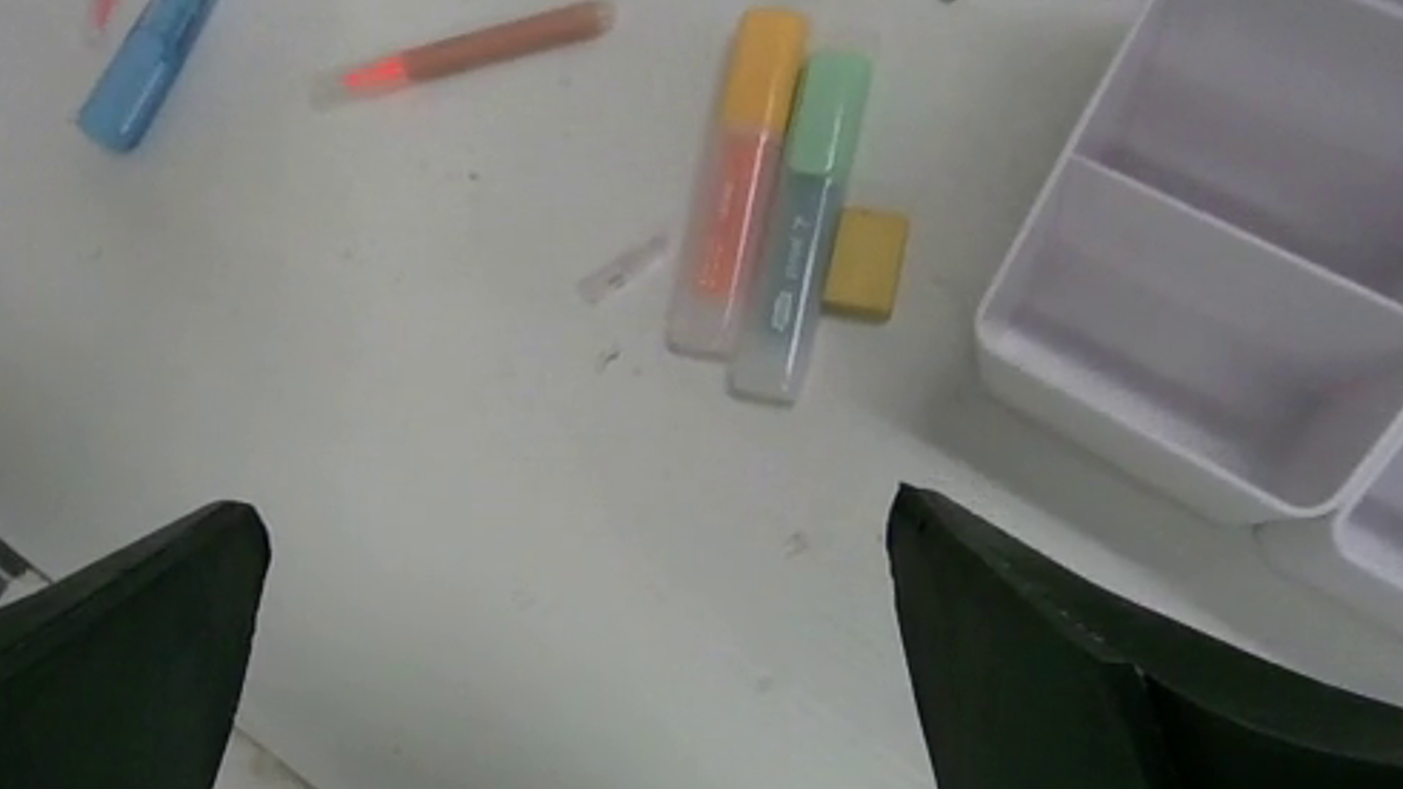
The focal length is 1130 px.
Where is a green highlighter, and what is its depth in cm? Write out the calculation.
Location: (770, 364)
Edge pixels: (762, 398), (846, 53)
Size in the image = √((846 - 762)² + (398 - 53)²) = 355 px
True size ≈ 11.7 cm
Distance = focal length · true size / size in the image = 1130 · 11.7 / 355 = 37.2 cm
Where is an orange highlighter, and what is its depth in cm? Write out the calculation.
Location: (732, 195)
Edge pixels: (695, 356), (775, 11)
Size in the image = √((775 - 695)² + (356 - 11)²) = 354 px
True size ≈ 11.9 cm
Distance = focal length · true size / size in the image = 1130 · 11.9 / 354 = 38.0 cm
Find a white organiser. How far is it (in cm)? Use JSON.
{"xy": [1258, 281], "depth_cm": 27.7}
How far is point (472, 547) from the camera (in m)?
0.392
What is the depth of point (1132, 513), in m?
0.338
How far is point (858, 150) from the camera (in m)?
0.380
